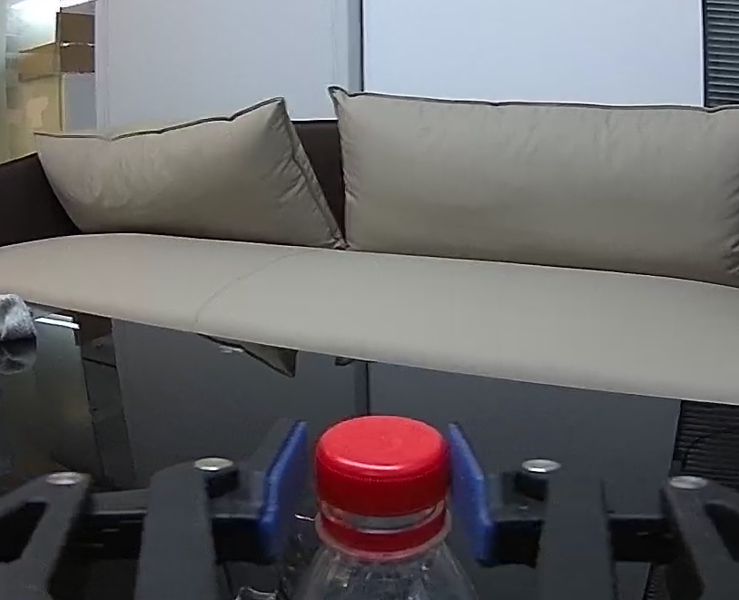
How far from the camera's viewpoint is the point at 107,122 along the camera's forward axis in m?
2.29

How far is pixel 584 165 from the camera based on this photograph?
4.343 ft

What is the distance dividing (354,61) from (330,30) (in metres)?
0.12

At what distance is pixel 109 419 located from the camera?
0.61 metres

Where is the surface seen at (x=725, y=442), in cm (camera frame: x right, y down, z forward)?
(31.0, 12.7, 52.3)

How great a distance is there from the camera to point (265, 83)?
77.67 inches

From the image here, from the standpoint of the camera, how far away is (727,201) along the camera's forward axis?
4.017 feet

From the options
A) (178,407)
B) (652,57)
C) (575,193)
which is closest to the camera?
(178,407)

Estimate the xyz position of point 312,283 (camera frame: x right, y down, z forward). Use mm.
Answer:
(-106, -31, 1260)

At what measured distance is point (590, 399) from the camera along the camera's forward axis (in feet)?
2.11

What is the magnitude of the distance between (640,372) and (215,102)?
1.67 m

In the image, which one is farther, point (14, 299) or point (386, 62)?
point (386, 62)

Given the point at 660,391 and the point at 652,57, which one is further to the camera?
the point at 652,57

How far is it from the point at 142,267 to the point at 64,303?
231mm

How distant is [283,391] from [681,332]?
62.9cm

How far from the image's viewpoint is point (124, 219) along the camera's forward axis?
1782mm

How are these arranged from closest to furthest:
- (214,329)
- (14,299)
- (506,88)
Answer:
(14,299), (214,329), (506,88)

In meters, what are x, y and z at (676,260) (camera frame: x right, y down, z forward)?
(0.628, -0.079, 1.281)

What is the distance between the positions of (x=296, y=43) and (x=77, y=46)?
2.22m

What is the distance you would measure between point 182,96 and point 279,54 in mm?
404

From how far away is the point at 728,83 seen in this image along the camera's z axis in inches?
70.80

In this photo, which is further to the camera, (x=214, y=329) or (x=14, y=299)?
(x=214, y=329)

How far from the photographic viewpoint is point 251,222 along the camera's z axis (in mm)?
1636
